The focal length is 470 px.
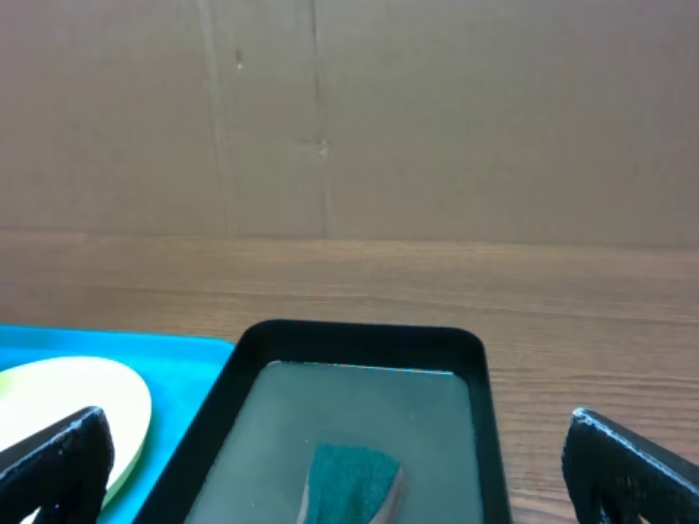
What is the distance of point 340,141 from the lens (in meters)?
0.596

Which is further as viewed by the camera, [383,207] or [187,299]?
[383,207]

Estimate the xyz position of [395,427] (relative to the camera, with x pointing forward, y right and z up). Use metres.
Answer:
(0.334, 0.032, -0.116)

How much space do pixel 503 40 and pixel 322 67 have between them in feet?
0.674

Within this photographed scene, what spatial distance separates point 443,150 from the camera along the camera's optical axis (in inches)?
22.79

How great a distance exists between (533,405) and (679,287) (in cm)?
26.2

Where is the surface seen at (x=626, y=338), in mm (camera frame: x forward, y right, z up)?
(421, 244, -67)

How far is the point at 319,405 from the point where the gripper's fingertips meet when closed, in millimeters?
272

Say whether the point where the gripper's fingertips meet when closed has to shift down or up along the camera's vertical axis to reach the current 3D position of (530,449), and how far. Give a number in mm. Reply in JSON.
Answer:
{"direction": "down", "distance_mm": 89}

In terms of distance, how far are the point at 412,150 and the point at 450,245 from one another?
0.129 meters

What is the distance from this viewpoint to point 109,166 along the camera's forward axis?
66.6 cm

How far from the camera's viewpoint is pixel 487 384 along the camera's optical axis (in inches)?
12.44

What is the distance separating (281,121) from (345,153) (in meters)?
0.091

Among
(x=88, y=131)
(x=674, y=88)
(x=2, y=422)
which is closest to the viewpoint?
(x=2, y=422)

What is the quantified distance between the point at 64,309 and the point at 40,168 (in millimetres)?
306

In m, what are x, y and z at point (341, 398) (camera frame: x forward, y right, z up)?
(0.361, -0.006, -0.104)

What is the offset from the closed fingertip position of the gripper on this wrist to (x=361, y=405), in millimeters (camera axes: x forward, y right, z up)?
(259, 12, -73)

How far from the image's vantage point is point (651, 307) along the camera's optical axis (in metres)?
0.463

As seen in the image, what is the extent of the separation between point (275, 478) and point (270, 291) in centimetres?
25.2

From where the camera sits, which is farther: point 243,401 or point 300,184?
point 300,184

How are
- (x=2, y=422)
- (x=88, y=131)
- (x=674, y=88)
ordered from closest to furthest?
(x=2, y=422) → (x=674, y=88) → (x=88, y=131)

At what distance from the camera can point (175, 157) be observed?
0.643m

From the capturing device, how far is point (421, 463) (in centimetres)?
30.5

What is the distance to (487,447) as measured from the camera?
29.0cm

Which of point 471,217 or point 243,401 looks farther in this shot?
point 471,217

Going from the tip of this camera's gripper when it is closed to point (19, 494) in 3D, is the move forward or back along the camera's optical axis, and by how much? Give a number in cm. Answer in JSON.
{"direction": "back", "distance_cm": 2.8}

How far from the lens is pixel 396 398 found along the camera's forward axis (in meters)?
0.359
